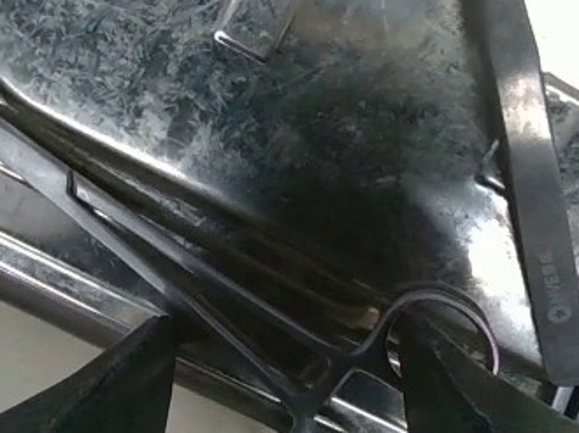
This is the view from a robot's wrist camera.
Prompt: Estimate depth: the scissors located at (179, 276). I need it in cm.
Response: By my estimate, the scissors located at (179, 276) are 15.0 centimeters from the camera.

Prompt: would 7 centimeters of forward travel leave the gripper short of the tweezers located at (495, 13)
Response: Nope

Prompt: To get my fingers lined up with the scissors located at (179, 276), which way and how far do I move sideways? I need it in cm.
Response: To line the gripper up with the scissors located at (179, 276), it needs to move 2.4 centimeters to the left.

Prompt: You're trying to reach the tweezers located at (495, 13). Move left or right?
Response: To line up with the tweezers located at (495, 13), the gripper must shift right.

